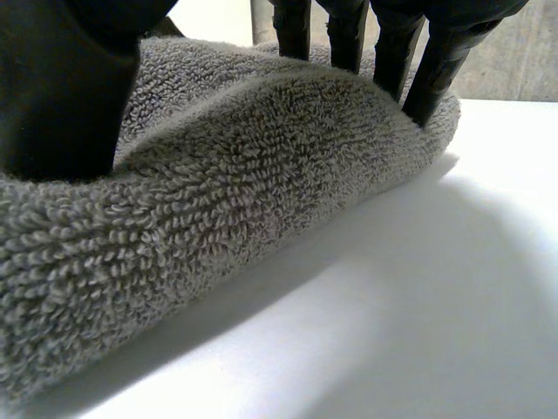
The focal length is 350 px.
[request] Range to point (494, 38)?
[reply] Close to 49.6 centimeters.
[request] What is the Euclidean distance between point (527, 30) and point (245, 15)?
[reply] I'd say 56.9 centimeters.
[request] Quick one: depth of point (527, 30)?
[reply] Close to 46.7 centimeters.
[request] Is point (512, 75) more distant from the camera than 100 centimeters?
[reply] No
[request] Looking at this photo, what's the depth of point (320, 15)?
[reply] It's roughly 69.1 centimeters from the lens.
